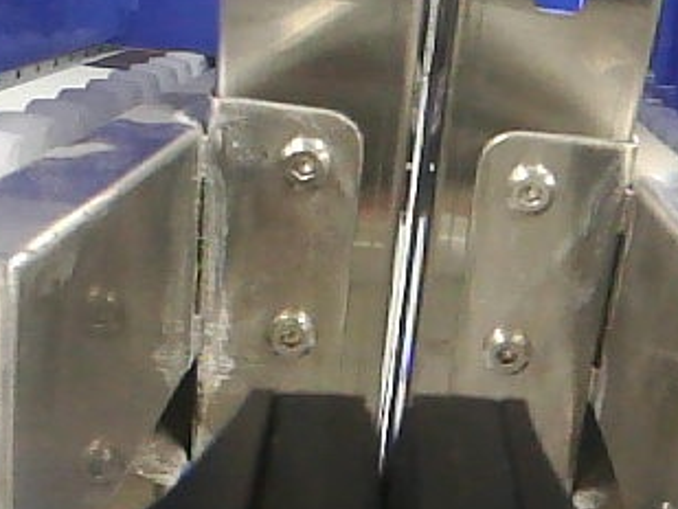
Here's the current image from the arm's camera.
The surface at (167, 389) — depth?
around 32 cm
How much extra distance from the camera does the surface at (97, 446) have compared with the surface at (268, 507)?
around 13 cm
What is the depth value of the surface at (496, 73)?
around 25 cm
So how far away from us is the surface at (589, 238) in this picture?
around 28 cm
Can you tell me which is farther away, the surface at (257, 292) or the surface at (312, 12)?
the surface at (257, 292)
How far is it from the surface at (496, 73) over to the surface at (589, 238)?
around 5 cm
The surface at (268, 507) to the surface at (97, 446), how far?
around 14 cm
How long would a straight line from the surface at (167, 389) to the surface at (312, 12) be?
around 12 cm
